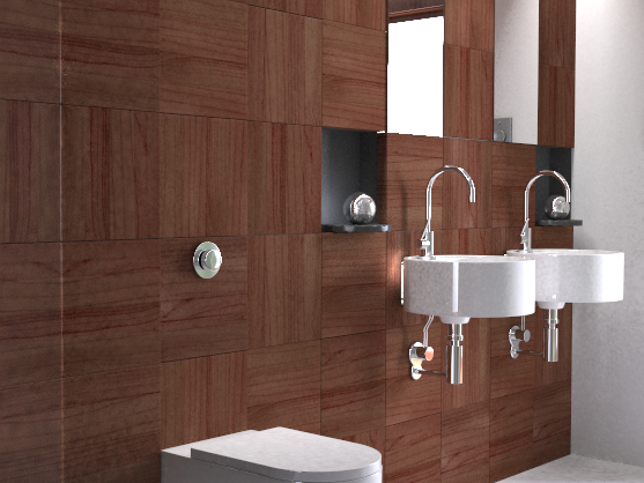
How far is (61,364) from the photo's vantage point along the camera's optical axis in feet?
7.78

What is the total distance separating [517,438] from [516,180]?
1.30 feet

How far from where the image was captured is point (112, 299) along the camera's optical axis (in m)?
2.24

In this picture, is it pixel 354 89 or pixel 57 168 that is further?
pixel 57 168

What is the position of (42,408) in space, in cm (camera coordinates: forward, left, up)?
(233, 64, -38)

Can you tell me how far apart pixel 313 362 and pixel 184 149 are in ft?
1.74

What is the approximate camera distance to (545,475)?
1.55 m

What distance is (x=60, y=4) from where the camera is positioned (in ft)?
7.68

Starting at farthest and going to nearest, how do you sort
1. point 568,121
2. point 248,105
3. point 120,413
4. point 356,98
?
1. point 120,413
2. point 248,105
3. point 356,98
4. point 568,121

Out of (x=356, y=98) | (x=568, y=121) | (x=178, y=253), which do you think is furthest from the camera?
(x=178, y=253)

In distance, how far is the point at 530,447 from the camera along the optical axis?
157 cm

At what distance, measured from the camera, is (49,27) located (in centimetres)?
232

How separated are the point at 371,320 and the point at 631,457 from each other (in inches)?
19.5

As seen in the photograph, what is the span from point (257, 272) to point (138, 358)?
1.35 ft

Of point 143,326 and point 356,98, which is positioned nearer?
point 356,98

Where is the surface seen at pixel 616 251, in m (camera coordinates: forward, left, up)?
(1.47, -0.42, -0.01)

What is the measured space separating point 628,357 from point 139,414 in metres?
1.12

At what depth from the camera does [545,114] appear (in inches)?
60.6

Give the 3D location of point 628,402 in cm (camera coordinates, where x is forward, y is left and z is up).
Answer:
(147, -43, -23)

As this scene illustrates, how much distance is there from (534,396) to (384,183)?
1.43 ft

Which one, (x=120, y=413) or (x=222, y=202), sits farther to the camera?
(x=120, y=413)

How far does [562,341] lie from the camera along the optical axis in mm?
1529

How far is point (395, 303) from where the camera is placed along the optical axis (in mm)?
1730
